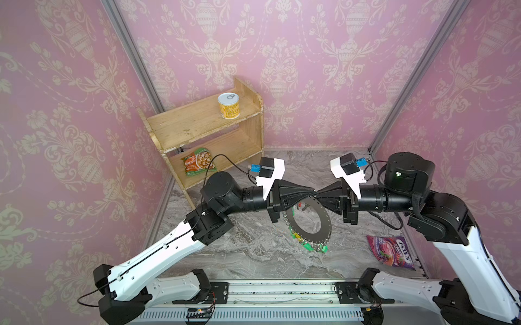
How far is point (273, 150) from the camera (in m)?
1.240
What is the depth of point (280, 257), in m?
0.828
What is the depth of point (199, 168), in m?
0.858
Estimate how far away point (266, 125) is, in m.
1.139
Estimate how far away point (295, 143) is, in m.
1.239
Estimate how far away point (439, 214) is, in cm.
34.3
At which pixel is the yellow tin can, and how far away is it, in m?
(229, 103), 0.704 m
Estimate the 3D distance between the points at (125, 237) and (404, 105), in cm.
139.1
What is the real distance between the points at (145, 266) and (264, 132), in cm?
90.2
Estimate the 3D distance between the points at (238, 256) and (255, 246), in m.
0.078
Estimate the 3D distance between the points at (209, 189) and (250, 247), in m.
0.554
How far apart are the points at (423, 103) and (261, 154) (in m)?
0.753
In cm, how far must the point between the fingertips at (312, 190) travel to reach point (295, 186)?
4.0
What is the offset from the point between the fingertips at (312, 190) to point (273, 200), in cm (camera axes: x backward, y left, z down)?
3.4, 8.9, 1.5
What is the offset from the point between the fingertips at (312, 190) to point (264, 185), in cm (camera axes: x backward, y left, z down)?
-0.2, 10.7, -1.1
